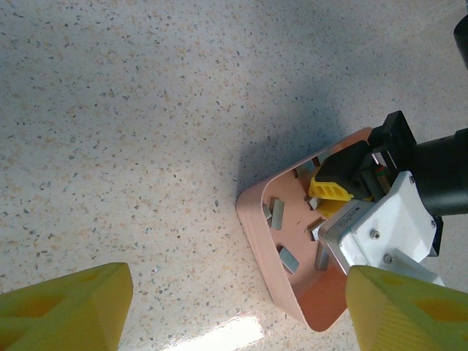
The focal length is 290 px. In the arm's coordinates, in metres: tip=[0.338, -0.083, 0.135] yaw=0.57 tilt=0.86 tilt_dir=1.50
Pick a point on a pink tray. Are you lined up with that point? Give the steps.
Pink tray: pixel (309, 295)
Going straight down, the gripper lands at: (136, 251)
Error right in the image: about 0.161 m
Error up in the image: about -0.046 m
Image right, in the arm's axes = (cos(yaw), sin(yaw)) = (cos(0.57), sin(0.57)) = (0.842, 0.540)
Image up, in the arm's axes = (-sin(yaw), cos(yaw)) = (-0.540, 0.842)
Move = error right * image right + error up * image up = 0.161 * (0.842, 0.540) + (-0.046) * (-0.540, 0.842) = (0.160, 0.048) m
Goal = tip + move = (0.338, -0.083) + (0.160, 0.048) = (0.498, -0.035) m
Length of the move = sqrt(0.160^2 + 0.048^2) = 0.167 m
Lined up (within 0.02 m)? 0.167 >= 0.02, so no
